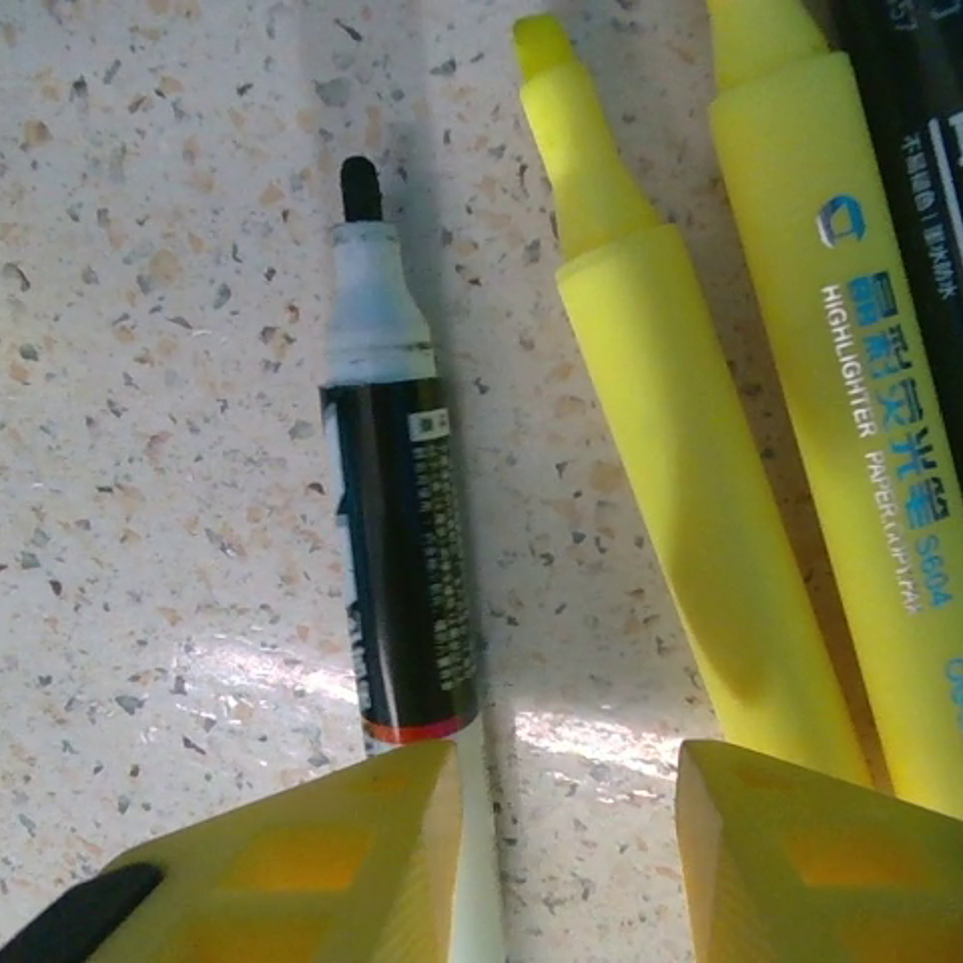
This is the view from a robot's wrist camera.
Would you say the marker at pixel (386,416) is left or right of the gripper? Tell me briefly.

Left.

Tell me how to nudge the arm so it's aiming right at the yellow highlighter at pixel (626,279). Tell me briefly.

Roughly 0.6 cm to the right and 5.5 cm up.

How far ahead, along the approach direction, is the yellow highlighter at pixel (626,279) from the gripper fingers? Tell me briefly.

Something like 1.7 cm.

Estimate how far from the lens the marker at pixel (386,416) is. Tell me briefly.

Maybe 9.3 cm.

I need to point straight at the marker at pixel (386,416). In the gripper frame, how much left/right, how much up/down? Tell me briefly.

Move 2.2 cm to the left and 3.9 cm up.

